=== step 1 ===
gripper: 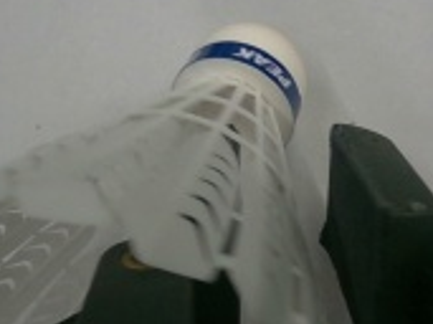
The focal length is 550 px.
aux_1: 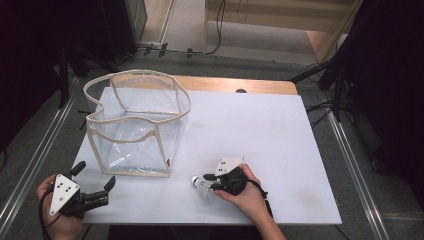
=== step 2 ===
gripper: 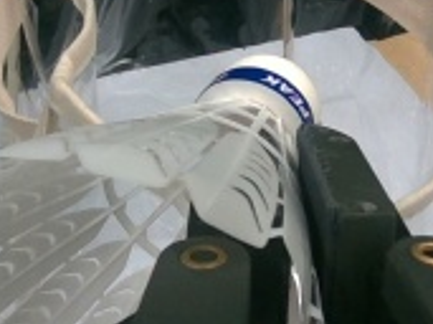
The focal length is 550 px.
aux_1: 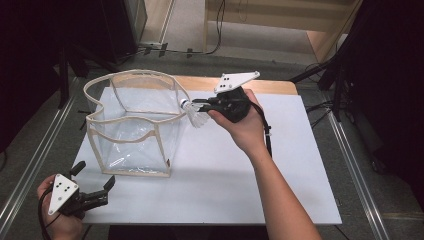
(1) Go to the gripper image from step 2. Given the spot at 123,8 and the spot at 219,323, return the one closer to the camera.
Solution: the spot at 219,323
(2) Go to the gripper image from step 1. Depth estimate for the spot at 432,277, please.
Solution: roughly 2.8 in
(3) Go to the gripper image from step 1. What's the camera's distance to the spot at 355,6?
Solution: roughly 5.7 in
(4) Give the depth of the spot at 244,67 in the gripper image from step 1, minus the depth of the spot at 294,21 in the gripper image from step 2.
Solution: -11.2 in
